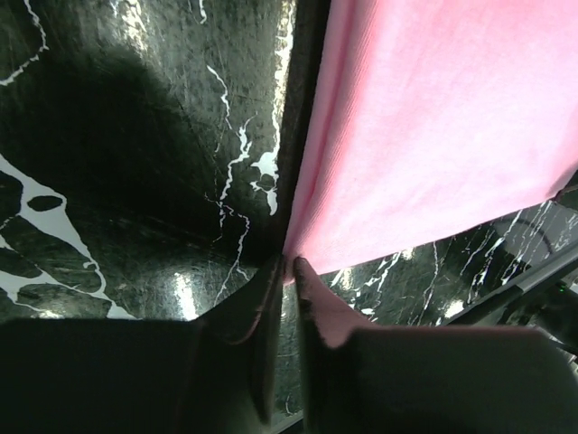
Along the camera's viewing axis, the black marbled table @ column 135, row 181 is 10.2 cm out.
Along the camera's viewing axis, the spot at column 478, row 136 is 16.6 cm out.
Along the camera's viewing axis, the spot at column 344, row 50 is 10.5 cm out.
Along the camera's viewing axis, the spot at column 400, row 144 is 14.0 cm out.
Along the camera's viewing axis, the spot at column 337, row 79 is 11.0 cm out.
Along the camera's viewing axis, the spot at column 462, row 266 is 27.3 cm out.
